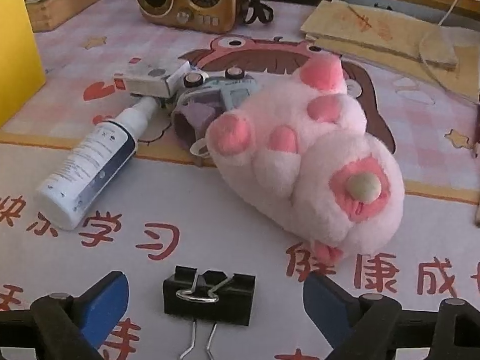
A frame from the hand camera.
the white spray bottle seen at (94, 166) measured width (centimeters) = 3.1
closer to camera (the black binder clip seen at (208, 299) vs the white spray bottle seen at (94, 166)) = black binder clip
